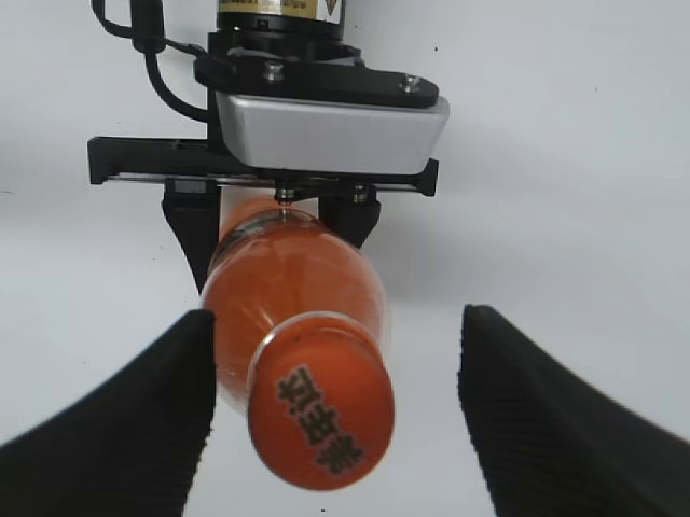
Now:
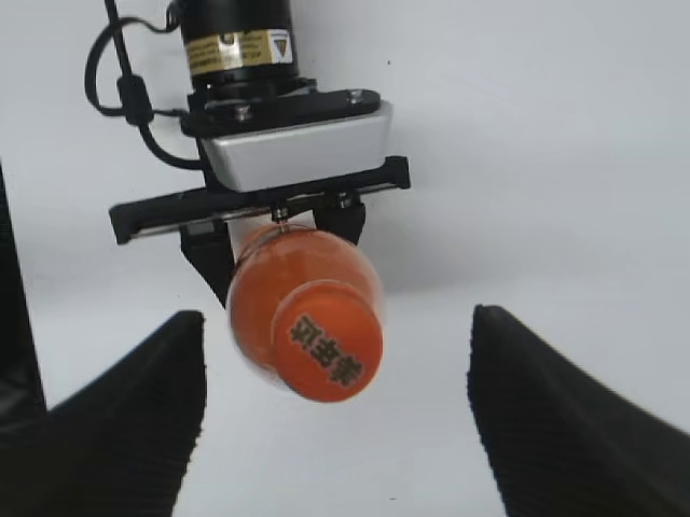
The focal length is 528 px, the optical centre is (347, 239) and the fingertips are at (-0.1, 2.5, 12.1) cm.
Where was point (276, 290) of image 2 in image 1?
[266, 298]
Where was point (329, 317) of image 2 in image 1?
[333, 377]
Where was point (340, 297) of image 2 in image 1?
[350, 349]
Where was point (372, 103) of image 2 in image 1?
[428, 97]
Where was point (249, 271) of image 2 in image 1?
[239, 264]
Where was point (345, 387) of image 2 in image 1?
[334, 475]
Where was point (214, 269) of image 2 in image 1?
[195, 242]
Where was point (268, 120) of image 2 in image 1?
[302, 88]
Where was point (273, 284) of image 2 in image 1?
[263, 287]
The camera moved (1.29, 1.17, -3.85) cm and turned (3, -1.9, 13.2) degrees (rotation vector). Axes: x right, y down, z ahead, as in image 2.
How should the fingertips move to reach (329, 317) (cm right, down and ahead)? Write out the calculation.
Same point in image 1: (333, 377)
Lens distortion: small
Corrected for the turn = (333, 377) rotated by (-3, 1.9, -13.2) degrees = (386, 404)
Parallax in y = 404 - 317 = 87 px
Pixels from centre = 404 - 239 = 165 px
Depth = (focal length * move down - pixels from centre * move ahead) / parallax = (528 * 1.17 - 165 * (-3.85)) / 87 = (617.76 - (-635.25)) / 87 = 1253.01 / 87 = 14.4 cm
Right of the camera = (x - centre x) * depth / focal length = (329 - 347) * 14.4 / 528 = -0.5 cm
Down from the camera = (y - centre y) * depth / focal length = (317 - 239) * 14.4 / 528 = 2.1 cm
Offset = (right, down, depth) - fingertips = (-0.5, 2.1, 14.4) - (-0.1, 2.5, 12.1) = (-0.4, -0.4, 2.3) cm
Between the fingers? no
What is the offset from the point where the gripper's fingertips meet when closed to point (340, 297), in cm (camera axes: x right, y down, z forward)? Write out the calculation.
Same point in image 1: (350, 349)
Lens distortion: small
Corrected for the turn = (350, 349) rotated by (-3, 1.9, -13.2) degrees = (396, 372)
Parallax in y = 372 - 297 = 75 px
Pixels from centre = 372 - 239 = 133 px
Depth = (focal length * move down - pixels from centre * move ahead) / parallax = (528 * 1.17 - 133 * (-3.85)) / 75 = (617.76 - (-512.05)) / 75 = 1129.81 / 75 = 15.1 cm
Right of the camera = (x - centre x) * depth / focal length = (340 - 347) * 15.1 / 528 = -0.2 cm
Down from the camera = (y - centre y) * depth / focal length = (297 - 239) * 15.1 / 528 = 1.7 cm
Offset = (right, down, depth) - fingertips = (-0.2, 1.7, 15.1) - (-0.1, 2.5, 12.1) = (-0.1, -0.8, 3.0) cm
Between the fingers? no
